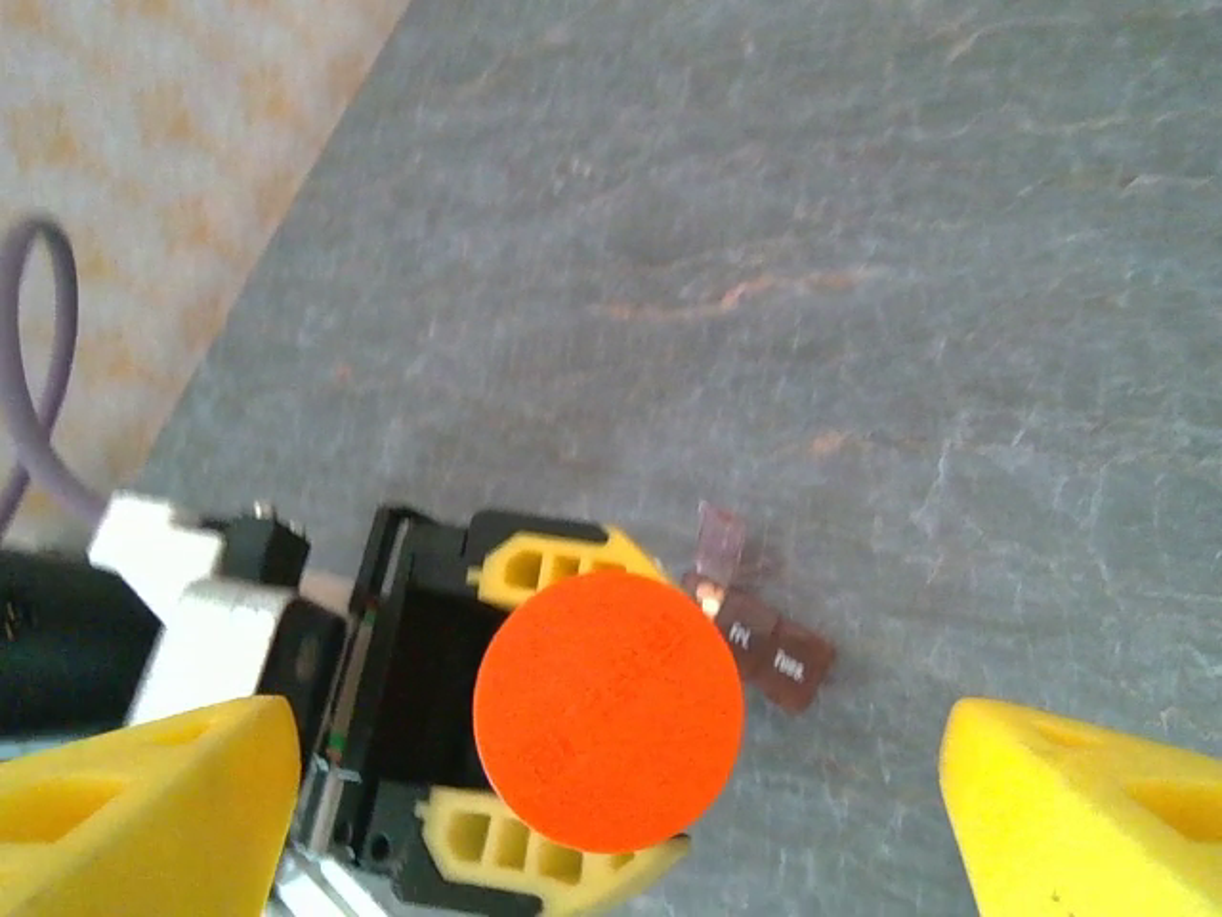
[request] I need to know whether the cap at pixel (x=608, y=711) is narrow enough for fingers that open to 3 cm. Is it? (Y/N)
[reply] N
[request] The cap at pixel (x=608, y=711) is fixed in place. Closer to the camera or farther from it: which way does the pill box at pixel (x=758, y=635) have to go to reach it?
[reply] Closer
